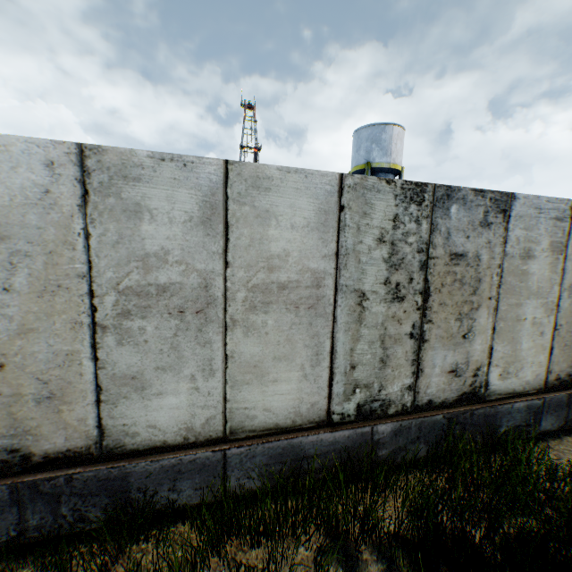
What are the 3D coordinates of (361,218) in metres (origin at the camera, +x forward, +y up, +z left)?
(3.22, 0.76, -0.85)

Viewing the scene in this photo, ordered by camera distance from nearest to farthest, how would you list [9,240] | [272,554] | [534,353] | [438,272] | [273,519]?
[9,240] < [272,554] < [273,519] < [438,272] < [534,353]

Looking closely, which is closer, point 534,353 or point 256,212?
point 256,212

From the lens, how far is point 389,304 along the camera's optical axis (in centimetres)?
348

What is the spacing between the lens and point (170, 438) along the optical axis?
2965 mm

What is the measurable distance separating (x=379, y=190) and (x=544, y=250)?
2.83 m

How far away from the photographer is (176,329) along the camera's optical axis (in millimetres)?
2834

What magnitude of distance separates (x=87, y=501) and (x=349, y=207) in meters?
3.99

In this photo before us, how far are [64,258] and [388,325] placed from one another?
3429 mm

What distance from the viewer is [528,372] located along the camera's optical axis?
434cm

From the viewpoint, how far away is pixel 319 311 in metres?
3.24

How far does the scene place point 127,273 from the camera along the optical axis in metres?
2.64

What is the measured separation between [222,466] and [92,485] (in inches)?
48.9

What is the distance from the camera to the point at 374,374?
3.57 metres

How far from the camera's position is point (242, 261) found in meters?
2.92

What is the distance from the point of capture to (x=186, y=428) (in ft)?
9.84

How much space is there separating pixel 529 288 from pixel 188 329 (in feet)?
15.3

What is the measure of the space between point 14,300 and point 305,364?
2.78 m

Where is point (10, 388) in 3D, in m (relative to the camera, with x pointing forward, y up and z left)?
(2.51, -0.90, 2.42)

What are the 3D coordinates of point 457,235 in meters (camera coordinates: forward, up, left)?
(3.62, 0.64, -2.17)

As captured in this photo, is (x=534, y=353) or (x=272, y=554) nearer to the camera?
(x=272, y=554)

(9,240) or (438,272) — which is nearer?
(9,240)

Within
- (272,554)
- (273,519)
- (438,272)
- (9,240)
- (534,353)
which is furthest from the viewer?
(534,353)
